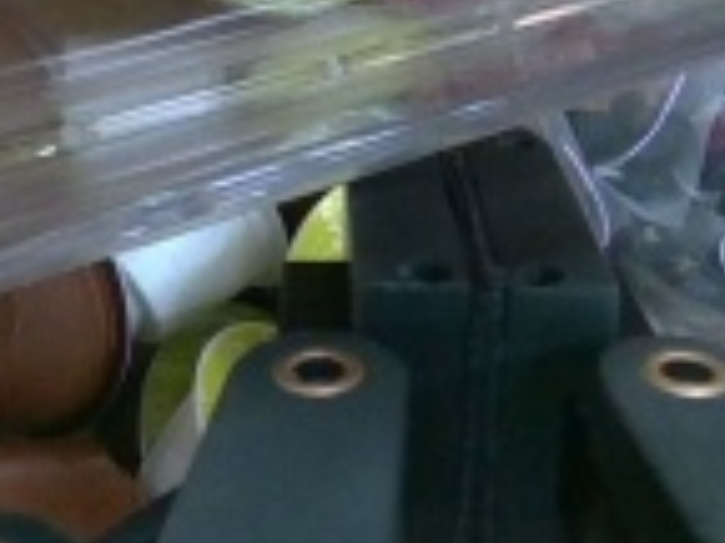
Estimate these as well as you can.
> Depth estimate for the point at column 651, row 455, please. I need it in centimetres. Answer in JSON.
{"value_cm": 7.0}
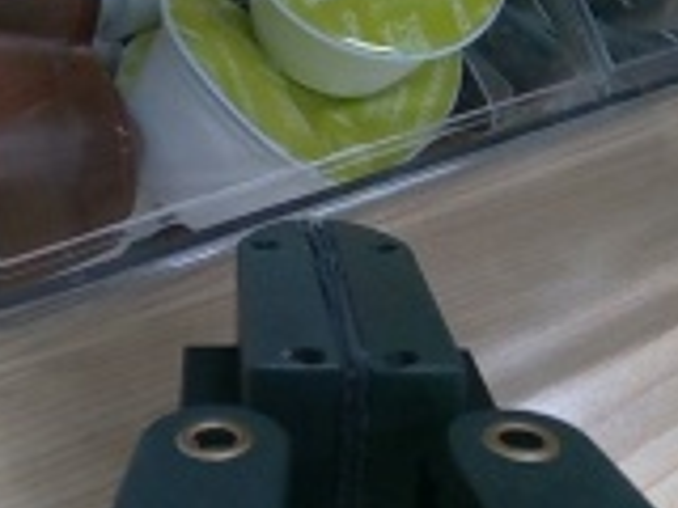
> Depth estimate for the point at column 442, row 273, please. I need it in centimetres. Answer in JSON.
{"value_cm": 25.6}
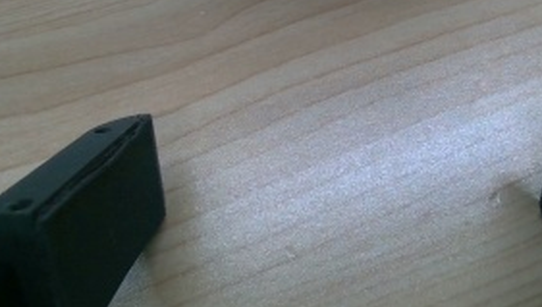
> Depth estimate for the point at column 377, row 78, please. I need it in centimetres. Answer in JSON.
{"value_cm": 11.1}
